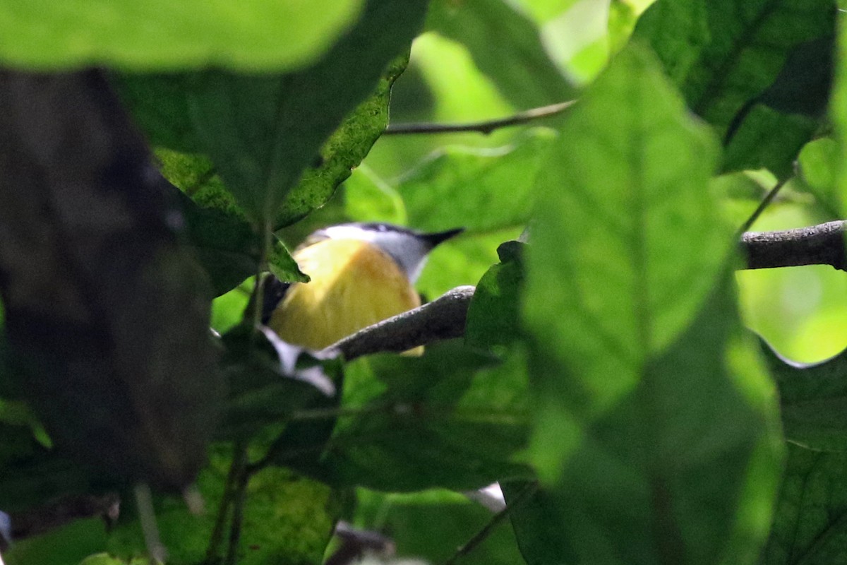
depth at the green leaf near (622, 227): 13.1 inches
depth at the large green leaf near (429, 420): 14.7 inches
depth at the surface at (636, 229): 13.1 inches
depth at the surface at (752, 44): 18.5 inches
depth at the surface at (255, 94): 14.3 inches
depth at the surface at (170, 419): 13.0 inches
